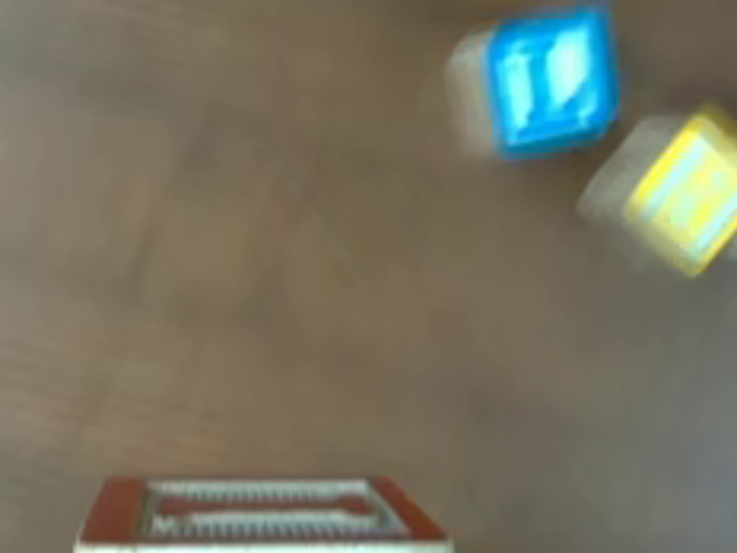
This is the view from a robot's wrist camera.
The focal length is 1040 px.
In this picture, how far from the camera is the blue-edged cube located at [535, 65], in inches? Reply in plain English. The camera is separated from the blue-edged cube located at [535, 65] by 10.4 inches.
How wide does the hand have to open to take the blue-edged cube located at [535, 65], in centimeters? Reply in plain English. The blue-edged cube located at [535, 65] is approximately 4.6 centimeters in width.
